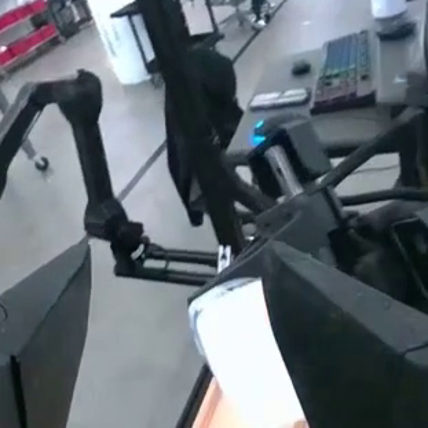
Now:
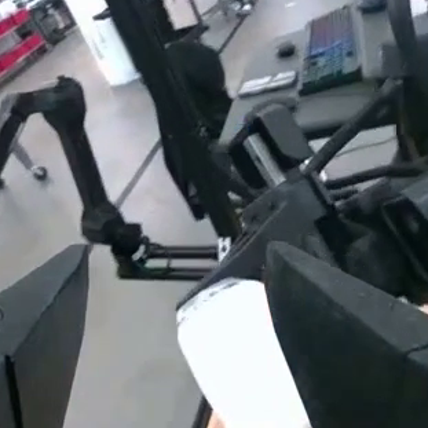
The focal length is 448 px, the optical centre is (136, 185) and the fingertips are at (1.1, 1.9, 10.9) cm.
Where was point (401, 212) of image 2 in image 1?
[411, 233]
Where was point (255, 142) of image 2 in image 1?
[278, 153]
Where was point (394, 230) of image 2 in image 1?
[402, 249]
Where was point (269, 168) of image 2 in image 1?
[288, 179]
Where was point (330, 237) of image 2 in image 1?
[340, 250]
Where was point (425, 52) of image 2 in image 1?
out of view
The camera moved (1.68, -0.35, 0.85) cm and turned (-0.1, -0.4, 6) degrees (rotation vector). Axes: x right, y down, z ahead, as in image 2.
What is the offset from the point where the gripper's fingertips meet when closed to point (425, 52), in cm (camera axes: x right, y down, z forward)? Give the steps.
In image 1: out of view, so can't triangulate
Depth ≈ 21.8 cm
Right of the camera ≈ 14.3 cm
Down from the camera ≈ -6.5 cm
Offset = (right, down, depth) − fingertips = (14.3, -6.5, 21.8) − (1.1, 1.9, 10.9) = (13.2, -8.4, 10.9) cm
If I closed now, would that point be between the fingertips? no
